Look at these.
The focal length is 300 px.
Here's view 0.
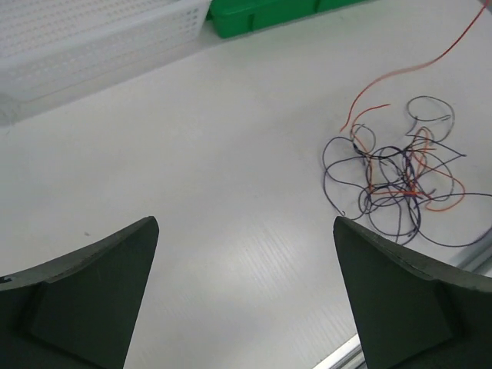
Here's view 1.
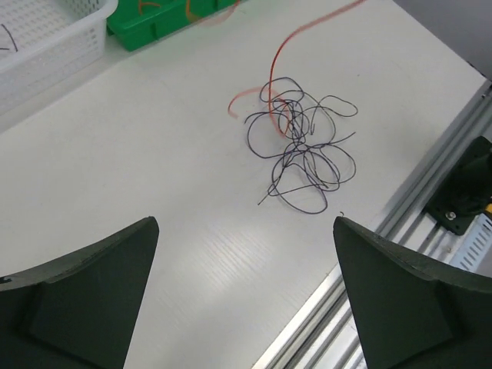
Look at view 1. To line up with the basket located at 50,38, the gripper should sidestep left.
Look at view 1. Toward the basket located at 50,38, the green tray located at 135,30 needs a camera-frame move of 6 centimeters left, 6 centimeters down and 9 centimeters back.
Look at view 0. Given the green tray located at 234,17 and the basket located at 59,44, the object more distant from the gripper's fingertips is the green tray.
